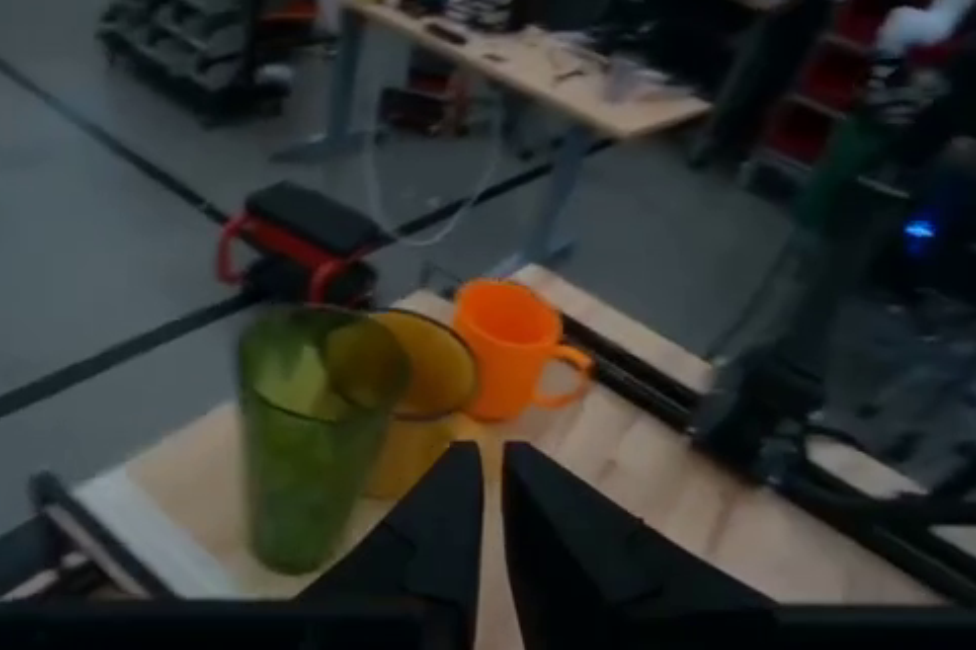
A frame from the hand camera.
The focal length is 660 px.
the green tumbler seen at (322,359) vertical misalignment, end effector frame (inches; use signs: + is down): 2.7
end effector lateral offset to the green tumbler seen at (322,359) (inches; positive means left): 3.0
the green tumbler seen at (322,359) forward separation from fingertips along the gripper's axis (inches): 10.1
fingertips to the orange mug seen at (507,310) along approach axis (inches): 17.3
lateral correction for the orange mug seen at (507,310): right
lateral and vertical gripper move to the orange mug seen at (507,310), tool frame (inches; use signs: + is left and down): -1.8, 3.5
